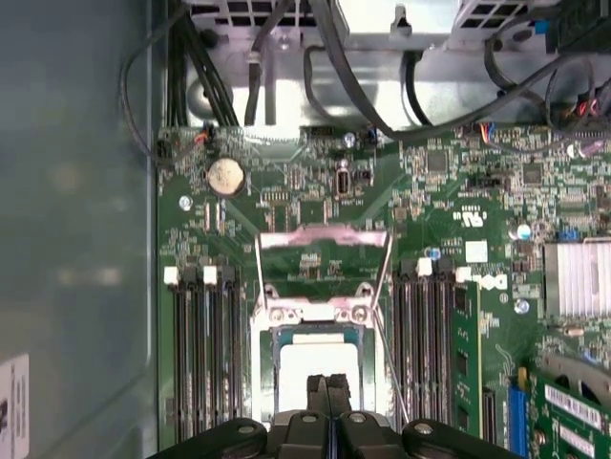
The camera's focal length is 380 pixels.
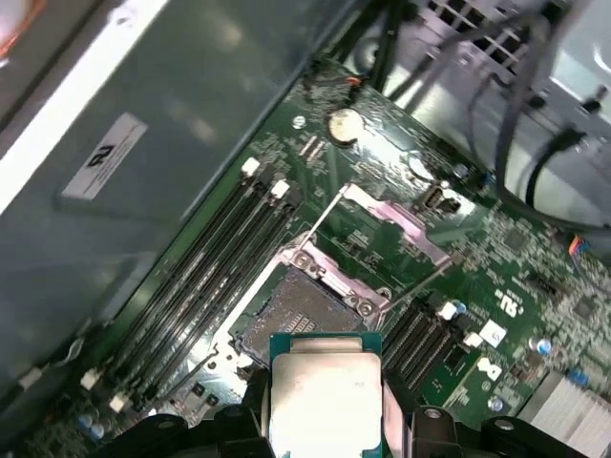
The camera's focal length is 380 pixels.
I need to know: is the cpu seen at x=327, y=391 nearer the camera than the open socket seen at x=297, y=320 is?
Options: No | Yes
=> Yes
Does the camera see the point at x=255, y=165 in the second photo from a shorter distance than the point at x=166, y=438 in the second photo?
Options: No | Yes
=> No
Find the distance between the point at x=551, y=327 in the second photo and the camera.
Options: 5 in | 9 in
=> 9 in
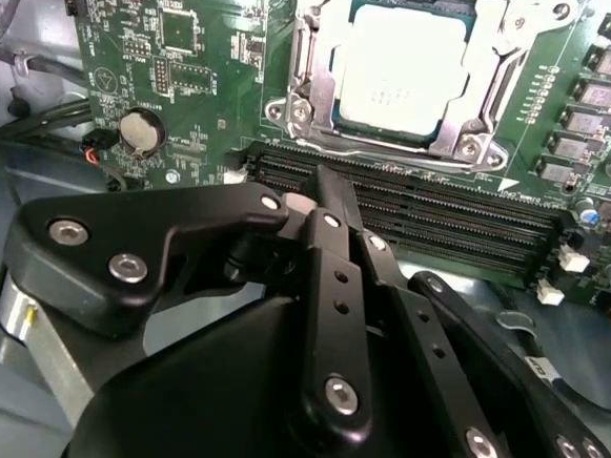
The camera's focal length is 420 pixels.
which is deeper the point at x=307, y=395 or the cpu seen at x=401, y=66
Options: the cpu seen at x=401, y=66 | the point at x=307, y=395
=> the cpu seen at x=401, y=66
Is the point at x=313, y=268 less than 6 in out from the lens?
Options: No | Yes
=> Yes
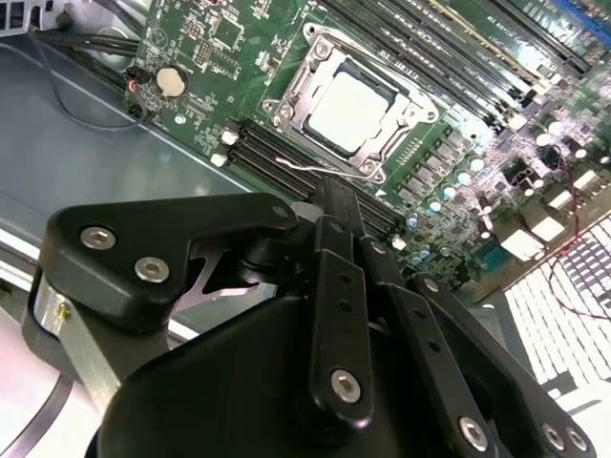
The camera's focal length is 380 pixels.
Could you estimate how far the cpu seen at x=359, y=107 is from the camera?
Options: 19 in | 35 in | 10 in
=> 10 in
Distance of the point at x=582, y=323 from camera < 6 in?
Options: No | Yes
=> No
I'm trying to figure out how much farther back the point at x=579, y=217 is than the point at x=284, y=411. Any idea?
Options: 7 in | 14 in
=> 7 in
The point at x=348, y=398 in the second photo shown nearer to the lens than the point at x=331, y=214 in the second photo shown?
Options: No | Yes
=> Yes
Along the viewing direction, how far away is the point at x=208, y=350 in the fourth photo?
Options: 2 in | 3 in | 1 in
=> 3 in
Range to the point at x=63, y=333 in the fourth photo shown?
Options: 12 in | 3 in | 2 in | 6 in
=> 3 in
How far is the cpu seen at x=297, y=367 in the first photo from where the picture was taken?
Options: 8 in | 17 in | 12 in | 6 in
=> 8 in
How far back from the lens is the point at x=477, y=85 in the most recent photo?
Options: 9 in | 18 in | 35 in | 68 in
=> 9 in
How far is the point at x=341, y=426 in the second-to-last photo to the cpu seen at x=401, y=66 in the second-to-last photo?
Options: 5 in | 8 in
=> 5 in
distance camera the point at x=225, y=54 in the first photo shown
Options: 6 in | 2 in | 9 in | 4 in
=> 9 in
